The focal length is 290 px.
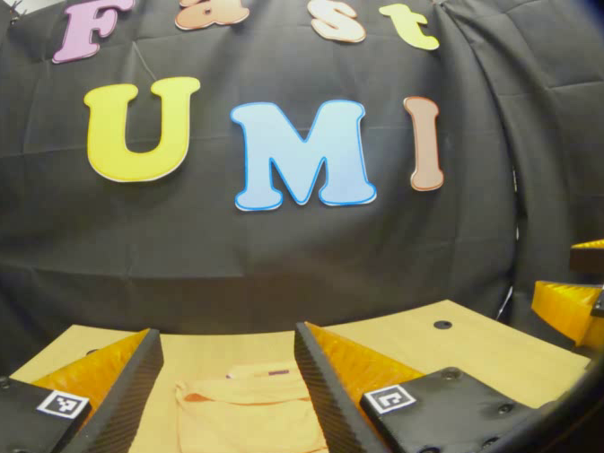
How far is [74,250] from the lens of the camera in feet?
1.944

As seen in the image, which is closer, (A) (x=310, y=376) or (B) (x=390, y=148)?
(A) (x=310, y=376)

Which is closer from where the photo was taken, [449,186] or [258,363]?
[258,363]

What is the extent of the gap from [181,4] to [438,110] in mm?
874

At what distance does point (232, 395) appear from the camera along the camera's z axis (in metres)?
0.447

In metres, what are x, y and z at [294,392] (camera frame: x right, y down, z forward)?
(0.011, 0.363, 0.471)

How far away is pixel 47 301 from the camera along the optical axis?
580 millimetres

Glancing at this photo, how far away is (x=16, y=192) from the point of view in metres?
0.516

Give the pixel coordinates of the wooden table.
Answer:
(458, 343)

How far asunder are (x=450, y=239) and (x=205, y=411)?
84.3 cm

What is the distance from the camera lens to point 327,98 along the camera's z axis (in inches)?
28.52

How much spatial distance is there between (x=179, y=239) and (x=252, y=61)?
575 millimetres

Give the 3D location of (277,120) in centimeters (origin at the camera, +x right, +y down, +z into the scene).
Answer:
(-5.2, -30.3, 68.2)

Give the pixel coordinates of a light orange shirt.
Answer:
(248, 418)

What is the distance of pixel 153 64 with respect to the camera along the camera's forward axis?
579 mm

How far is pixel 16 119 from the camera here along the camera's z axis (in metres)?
0.481

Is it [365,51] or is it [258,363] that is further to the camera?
[365,51]

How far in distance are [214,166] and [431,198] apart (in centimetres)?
63.1

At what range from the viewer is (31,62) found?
45.7 centimetres
